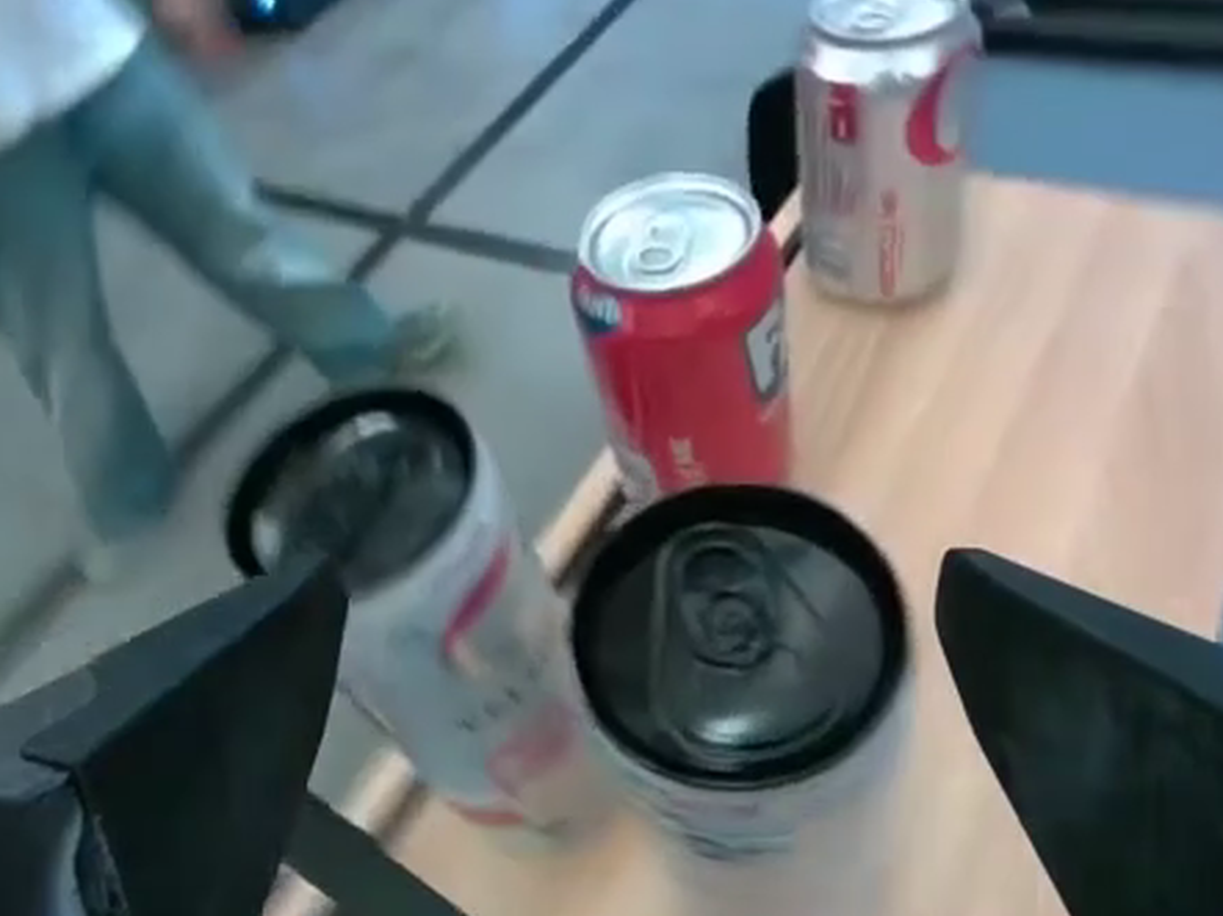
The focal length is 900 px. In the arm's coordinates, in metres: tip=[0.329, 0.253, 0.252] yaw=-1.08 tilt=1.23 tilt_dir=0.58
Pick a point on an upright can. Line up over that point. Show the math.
Upright can: pixel (731, 665)
Spot straight below the gripper: (691, 756)
Error right in the image ≈ 0.009 m
Error up in the image ≈ 0.012 m
Image right, in the arm's axes = (cos(yaw), sin(yaw)) = (cos(-1.08), sin(-1.08)) = (0.471, -0.882)
Image up, in the arm's axes = (-sin(yaw), cos(yaw)) = (0.882, 0.471)
Move = error right · image right + error up · image up = 0.009 · (0.471, -0.882) + 0.012 · (0.882, 0.471) = (0.015, -0.002) m
New position = tip + move = (0.329, 0.253) + (0.015, -0.002) = (0.344, 0.251) m
Length of the move = √(0.015² + (-0.002)²) = 0.015 m
Already lined up (within 0.02 m)? 0.015 < 0.02, so yes
